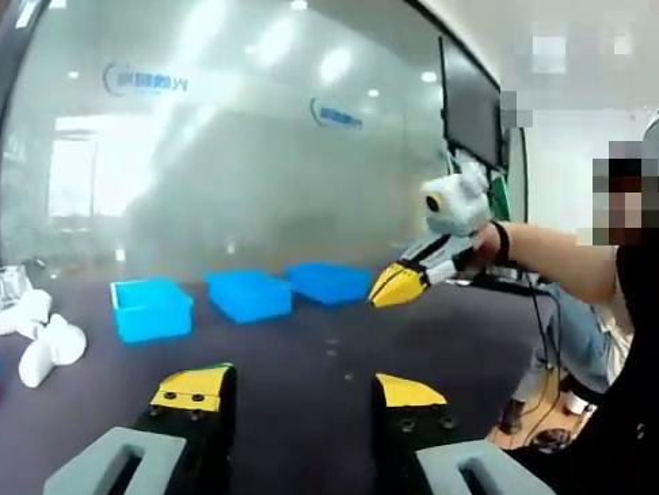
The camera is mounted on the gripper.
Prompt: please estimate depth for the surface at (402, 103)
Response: around 1.18 m

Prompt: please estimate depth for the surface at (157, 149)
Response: around 0.59 m

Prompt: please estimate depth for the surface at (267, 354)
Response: around 0.35 m

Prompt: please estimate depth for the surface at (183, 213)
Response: around 0.66 m

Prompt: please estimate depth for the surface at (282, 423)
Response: around 0.22 m

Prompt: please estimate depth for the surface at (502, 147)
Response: around 1.10 m

